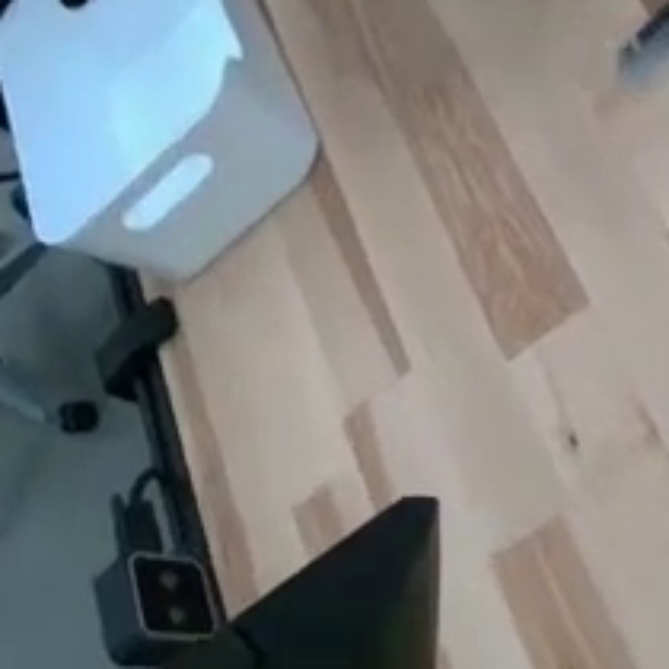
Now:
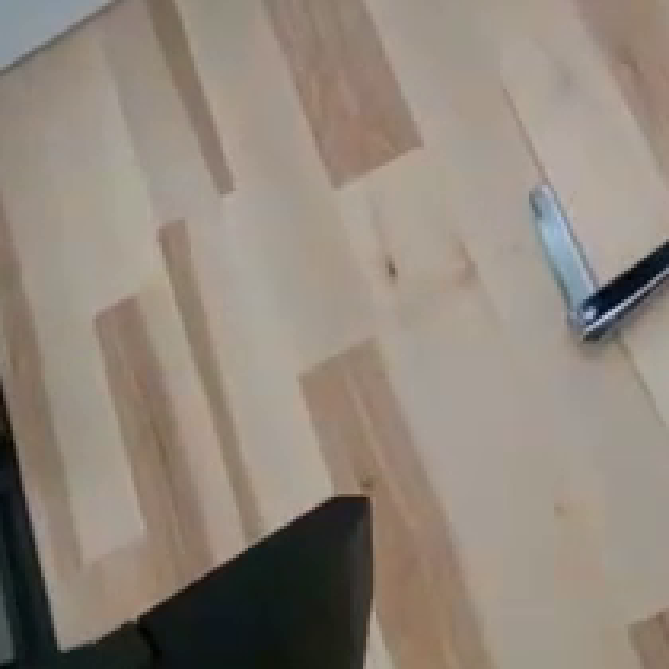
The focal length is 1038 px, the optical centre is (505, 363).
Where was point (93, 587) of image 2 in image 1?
out of view
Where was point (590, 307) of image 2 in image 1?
out of view
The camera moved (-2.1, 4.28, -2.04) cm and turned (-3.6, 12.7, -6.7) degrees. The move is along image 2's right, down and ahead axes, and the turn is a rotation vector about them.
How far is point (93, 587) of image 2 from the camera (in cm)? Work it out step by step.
In image 1: out of view, so can't triangulate
Depth ≈ 44.9 cm
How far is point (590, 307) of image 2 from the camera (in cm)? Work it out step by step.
In image 1: out of view, so can't triangulate
Depth ≈ 40.8 cm
